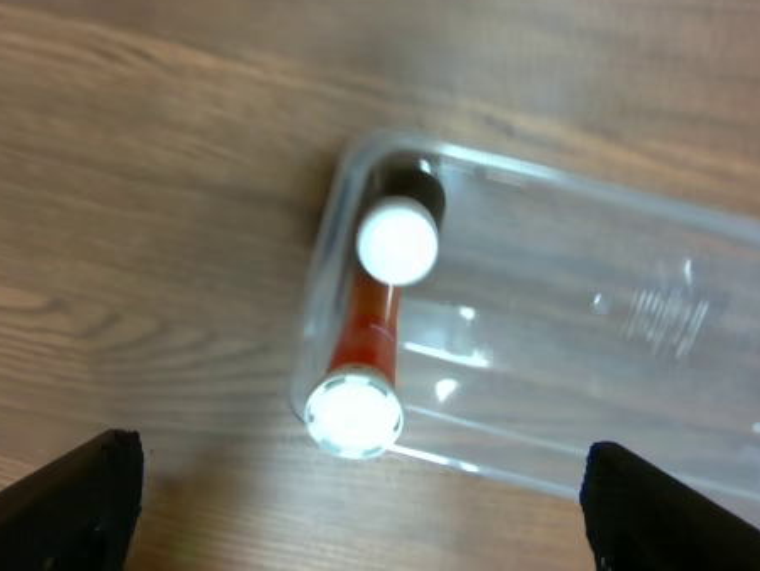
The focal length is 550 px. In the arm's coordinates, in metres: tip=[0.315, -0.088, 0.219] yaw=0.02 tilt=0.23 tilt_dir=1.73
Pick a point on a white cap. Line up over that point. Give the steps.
White cap: at (397, 230)
Going straight down, the gripper lands at: (372, 238)
Offset right in the image: about 0.010 m
Offset up in the image: about 0.023 m
Image right, in the arm's axes = (cos(yaw), sin(yaw)) = (cos(0.02), sin(0.02)) = (1.000, 0.020)
Image up, in the arm's axes = (-sin(yaw), cos(yaw)) = (-0.020, 1.000)
Move = offset right * image right + offset up * image up = 0.010 * (1.000, 0.020) + 0.023 * (-0.020, 1.000) = (0.010, 0.023) m
Target = tip + move = (0.315, -0.088) + (0.010, 0.023) = (0.325, -0.065) m
Distance to move = sqrt(0.010^2 + 0.023^2) = 0.025 m
Lined up before moving (within 0.02 m)? 0.025 >= 0.02, so no
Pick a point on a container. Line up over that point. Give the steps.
Container: at (634, 318)
Going straight down, the gripper lands at: (372, 238)
Offset right in the image: about 0.154 m
Offset up in the image: about -0.044 m
Image right, in the arm's axes = (cos(yaw), sin(yaw)) = (cos(0.02), sin(0.02)) = (1.000, 0.020)
Image up, in the arm's axes = (-sin(yaw), cos(yaw)) = (-0.020, 1.000)
Move = offset right * image right + offset up * image up = 0.154 * (1.000, 0.020) + (-0.044) * (-0.020, 1.000) = (0.155, -0.041) m
Target = tip + move = (0.315, -0.088) + (0.155, -0.041) = (0.470, -0.129) m
Distance to move = sqrt(0.155^2 + (-0.041)^2) = 0.160 m
Lined up before moving (within 0.02 m)? 0.160 >= 0.02, so no
